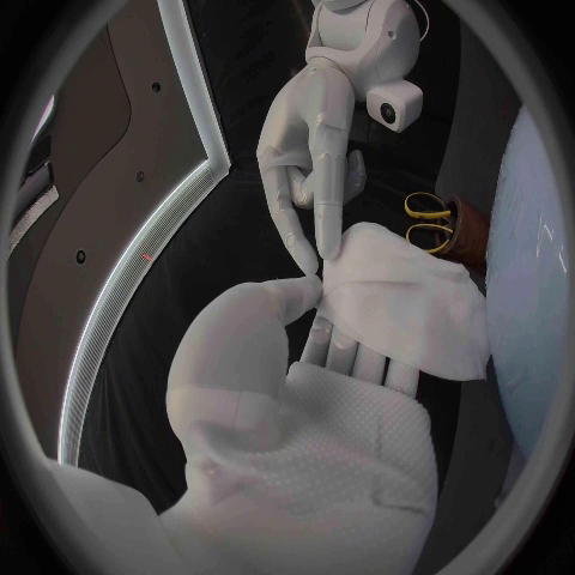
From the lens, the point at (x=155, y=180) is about 81.5 centimeters away.
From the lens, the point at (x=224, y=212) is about 105.3 centimeters away.
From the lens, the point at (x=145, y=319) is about 74.6 centimeters away.
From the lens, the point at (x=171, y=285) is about 82.9 centimeters away.
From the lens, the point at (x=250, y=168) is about 129.9 centimeters away.
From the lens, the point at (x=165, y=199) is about 94.3 centimeters away.
